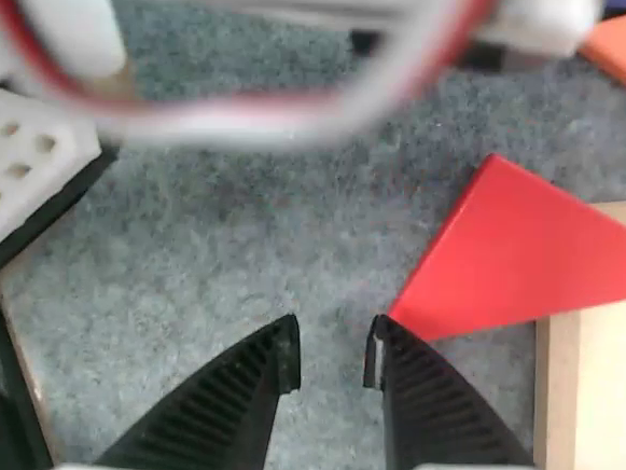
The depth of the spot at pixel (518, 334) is 17 cm.
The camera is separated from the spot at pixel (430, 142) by 15 cm.
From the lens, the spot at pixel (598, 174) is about 15 cm away.
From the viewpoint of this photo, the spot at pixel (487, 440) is 8 cm away.
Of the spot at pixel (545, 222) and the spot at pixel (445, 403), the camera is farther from the spot at pixel (545, 222).
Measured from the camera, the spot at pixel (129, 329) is 16 cm away.
